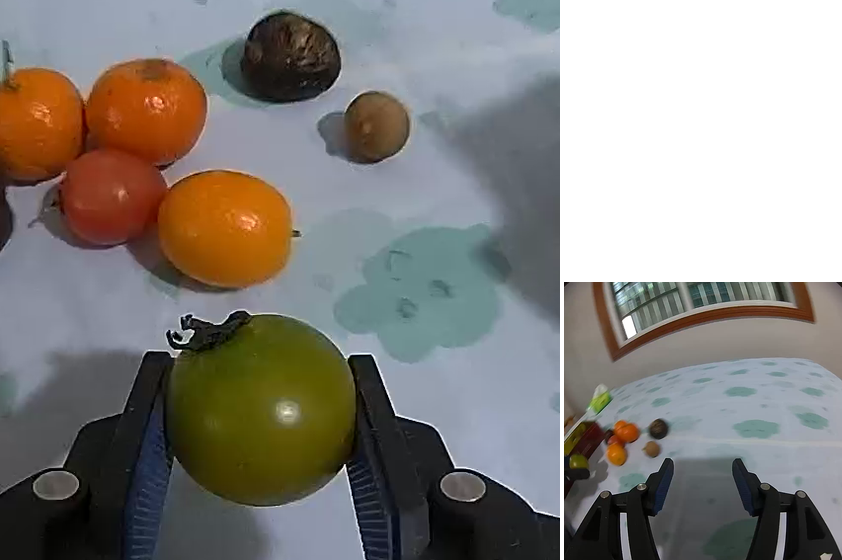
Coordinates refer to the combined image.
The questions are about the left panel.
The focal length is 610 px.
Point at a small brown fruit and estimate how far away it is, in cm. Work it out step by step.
Pixel: (377, 127)
Opposite edges: (377, 91), (377, 163)
Size in the image = 163 - 91 = 72 px
Physical size ~ 2.6 cm
Depth = focal length * physical size / size in the image = 610 * 2.6 / 72 = 22.0 cm
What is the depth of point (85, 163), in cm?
18.1
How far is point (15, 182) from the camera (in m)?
0.210
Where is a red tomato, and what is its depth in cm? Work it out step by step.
Pixel: (110, 197)
Opposite edges: (90, 245), (126, 153)
Size in the image = sqrt((126 - 90)**2 + (245 - 153)**2) = 99 px
Physical size ~ 3.1 cm
Depth = focal length * physical size / size in the image = 610 * 3.1 / 99 = 19.1 cm
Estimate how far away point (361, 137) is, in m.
0.215
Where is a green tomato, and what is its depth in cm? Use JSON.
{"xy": [261, 411], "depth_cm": 10.0}
